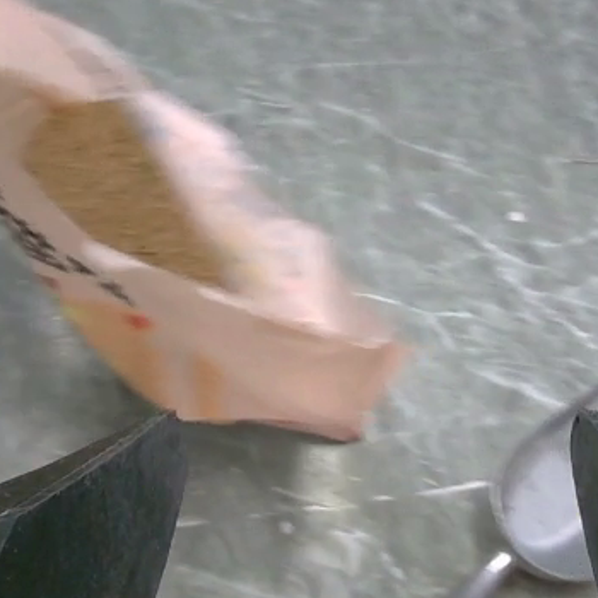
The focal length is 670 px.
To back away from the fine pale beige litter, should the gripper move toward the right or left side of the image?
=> Right
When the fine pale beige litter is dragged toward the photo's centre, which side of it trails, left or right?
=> Left
